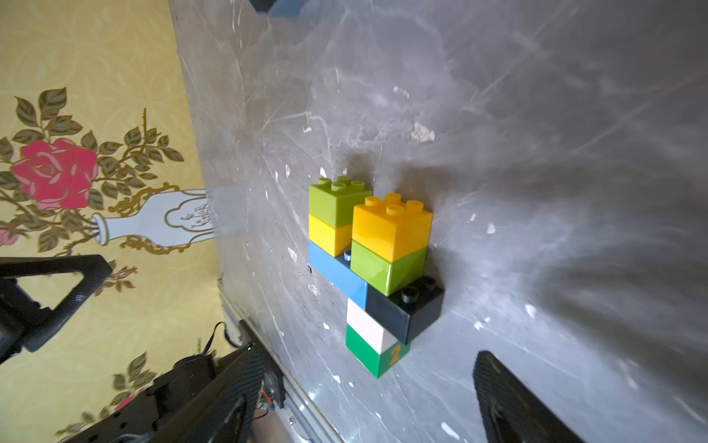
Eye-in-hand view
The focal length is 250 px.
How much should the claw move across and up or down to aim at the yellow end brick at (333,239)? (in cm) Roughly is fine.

left by 2; up by 1

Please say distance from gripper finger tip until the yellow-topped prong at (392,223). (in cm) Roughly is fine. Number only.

6

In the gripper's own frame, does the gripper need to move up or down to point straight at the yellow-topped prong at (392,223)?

up

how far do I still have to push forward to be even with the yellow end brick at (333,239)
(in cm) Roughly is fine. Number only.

8

